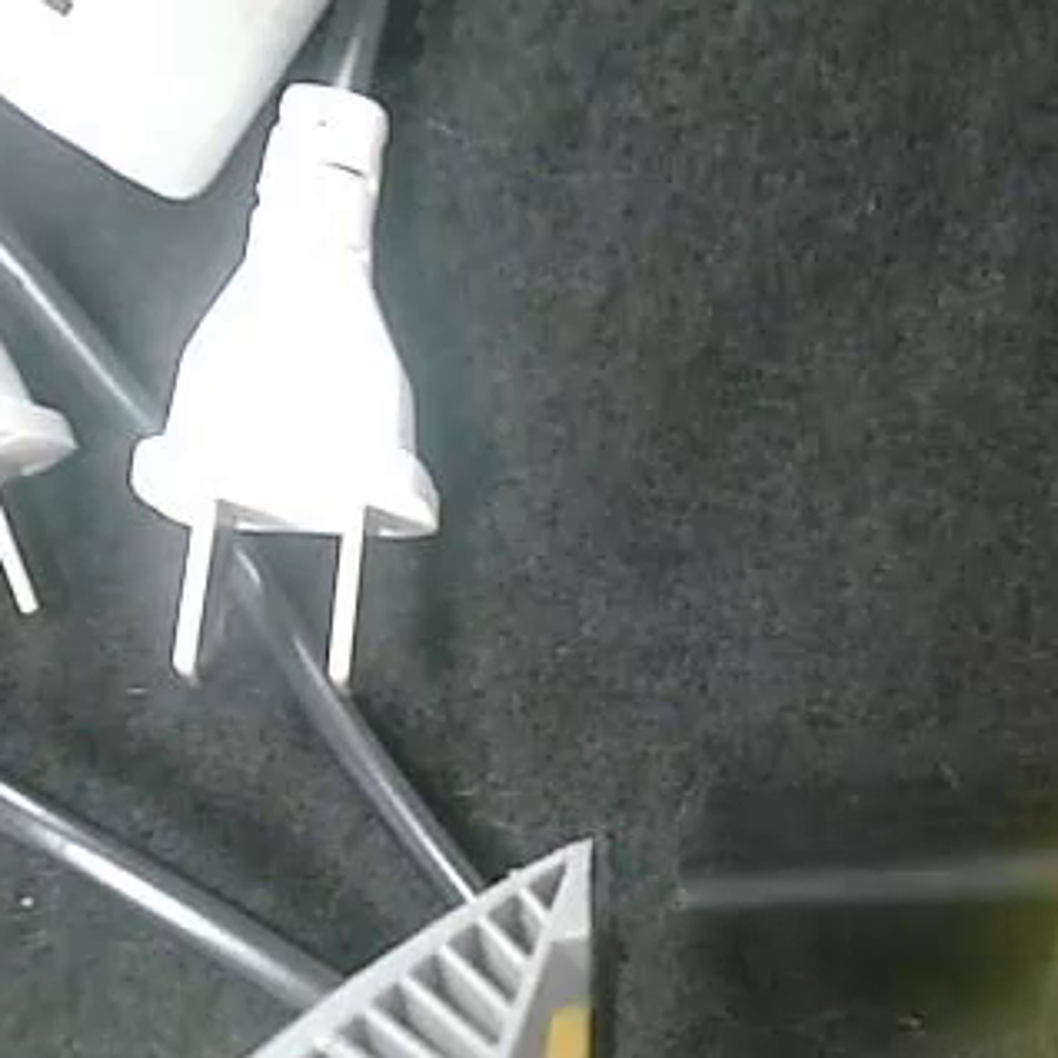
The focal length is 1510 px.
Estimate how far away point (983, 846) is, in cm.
12.8
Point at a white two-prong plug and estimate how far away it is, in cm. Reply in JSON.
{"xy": [284, 437], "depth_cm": 12.6}
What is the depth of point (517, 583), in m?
0.136
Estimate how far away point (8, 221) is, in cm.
14.2
